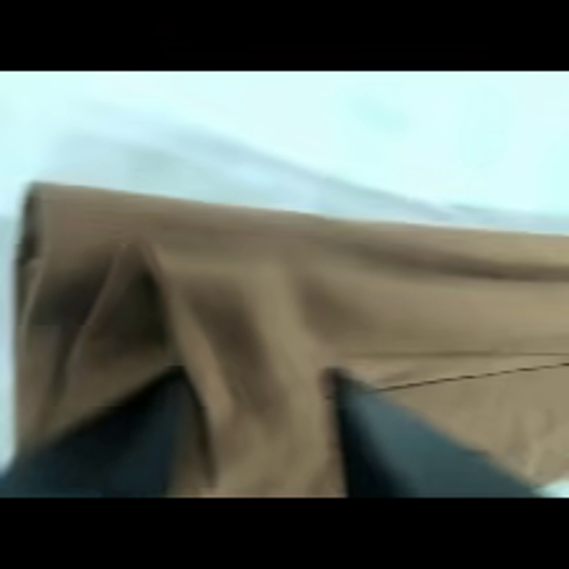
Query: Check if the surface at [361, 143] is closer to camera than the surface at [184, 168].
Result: no
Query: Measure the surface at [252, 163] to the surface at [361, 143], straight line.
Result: about 5.5 centimetres
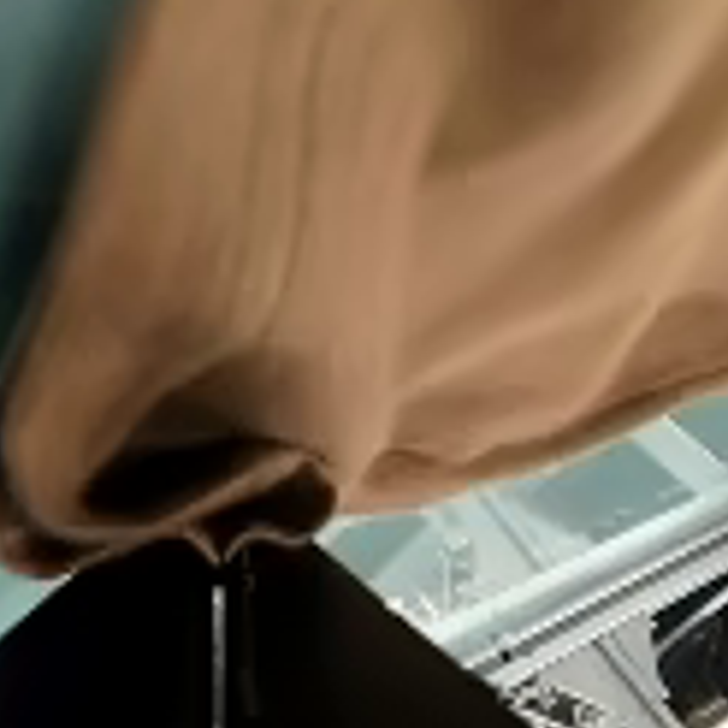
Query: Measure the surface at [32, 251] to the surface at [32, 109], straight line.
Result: about 1.8 centimetres
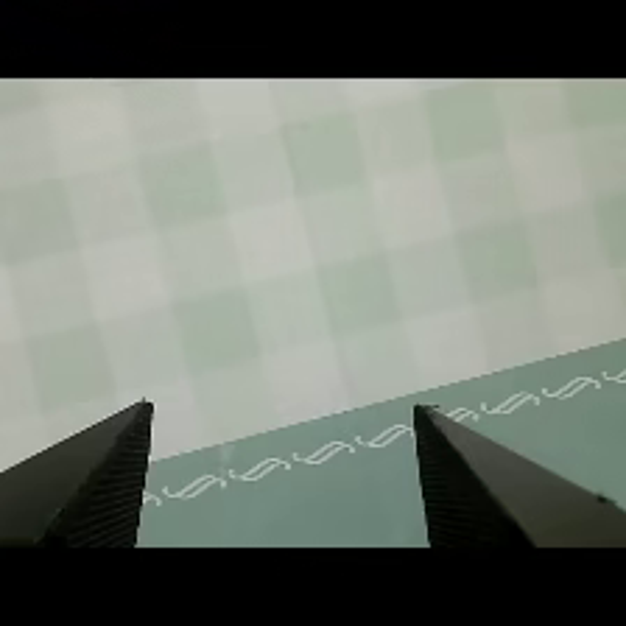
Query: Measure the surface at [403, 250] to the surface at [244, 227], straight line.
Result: about 8.5 centimetres
